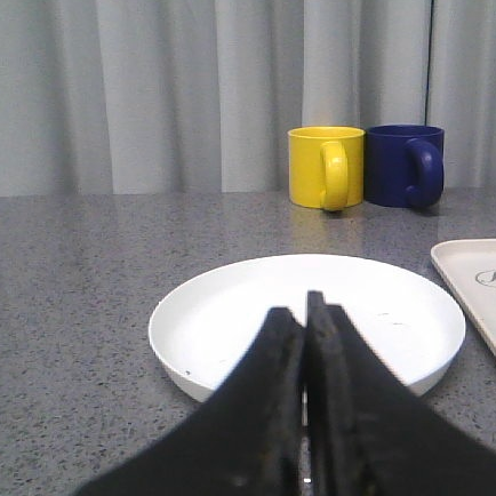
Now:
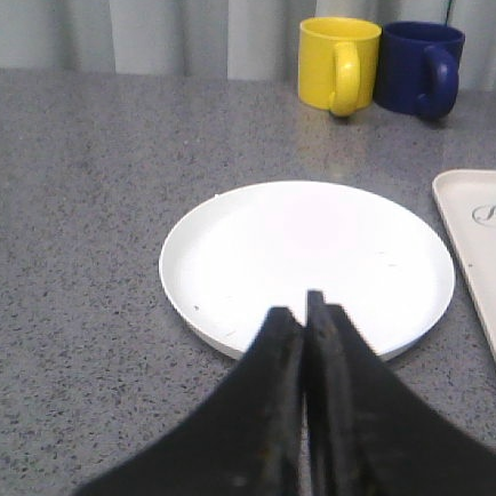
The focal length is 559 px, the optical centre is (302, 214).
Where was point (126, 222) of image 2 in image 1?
[115, 306]
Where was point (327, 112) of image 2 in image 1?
[320, 210]
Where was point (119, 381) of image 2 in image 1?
[99, 446]
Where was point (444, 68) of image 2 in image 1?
[428, 156]
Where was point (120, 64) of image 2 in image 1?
[118, 188]
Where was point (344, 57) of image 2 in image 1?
[332, 153]
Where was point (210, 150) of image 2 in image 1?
[205, 244]
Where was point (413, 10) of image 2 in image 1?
[393, 118]
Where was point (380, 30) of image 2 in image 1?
[363, 131]
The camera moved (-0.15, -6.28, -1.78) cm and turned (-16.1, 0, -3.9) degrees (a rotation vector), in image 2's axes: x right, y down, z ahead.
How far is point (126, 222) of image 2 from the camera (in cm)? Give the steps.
In image 1: (115, 306)
Lens distortion: small
Without the rotation = (115, 306) rotated by (16.1, 0, 3.9) degrees = (115, 135)
Disparity in y = 135 − 222 = -87 px
Pixels from centre = 135 − 214 = -79 px
Depth = (focal length × move down − pixels from centre × move ahead) / disparity = (559 × (-6.28) − (-79) × (-1.78)) / (-87) = (-3510.52 − 140.62) / (-87) = -3651.14 / (-87) = 42.0 cm
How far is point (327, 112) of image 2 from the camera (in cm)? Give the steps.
In image 1: (320, 210)
Lens distortion: small
Without the rotation = (320, 210) rotated by (16.1, 0, 3.9) degrees = (327, 50)
Disparity in y = 50 − 112 = -62 px
Pixels from centre = 50 − 214 = -164 px
Depth = (focal length × move down − pixels from centre × move ahead) / disparity = (559 × (-6.28) − (-164) × (-1.78)) / (-62) = (-3510.52 − 291.92) / (-62) = -3802.44 / (-62) = 61.3 cm
